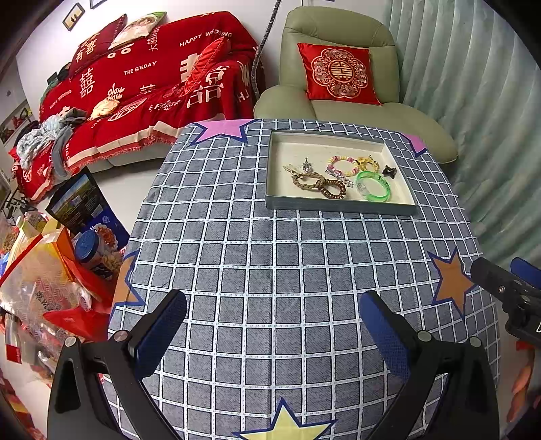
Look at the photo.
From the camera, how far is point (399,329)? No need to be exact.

The camera is separated from point (399,329) by 0.07 m.

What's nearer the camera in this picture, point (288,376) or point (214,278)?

Measured from the camera, the closer of point (288,376) and point (214,278) is point (288,376).

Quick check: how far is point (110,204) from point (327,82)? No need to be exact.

The direct distance between point (110,204) and point (327,82) works out to 1.47 m.

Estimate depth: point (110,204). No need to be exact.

From the viewpoint of this photo, point (110,204) is 1.05 m away.

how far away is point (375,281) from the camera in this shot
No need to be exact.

The distance between the lens and point (375,281) is 0.29 m.

